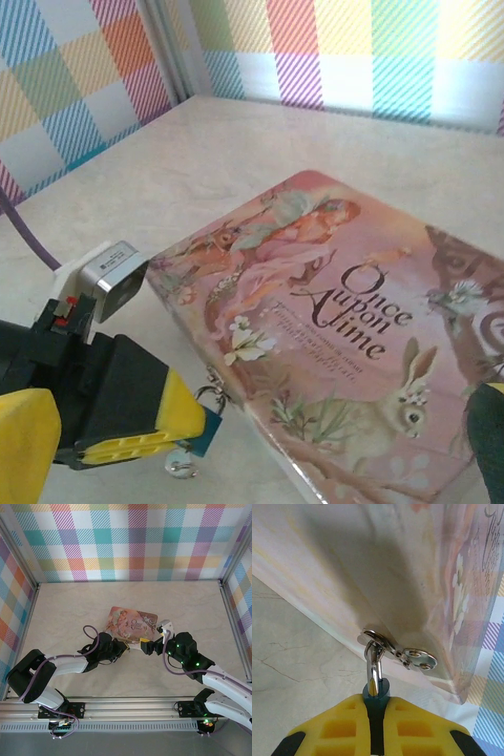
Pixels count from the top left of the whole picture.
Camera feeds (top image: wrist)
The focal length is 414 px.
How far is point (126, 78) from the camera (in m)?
0.777
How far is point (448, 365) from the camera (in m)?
0.213
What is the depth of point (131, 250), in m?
0.267
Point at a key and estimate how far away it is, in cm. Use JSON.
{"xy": [181, 462], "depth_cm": 29.1}
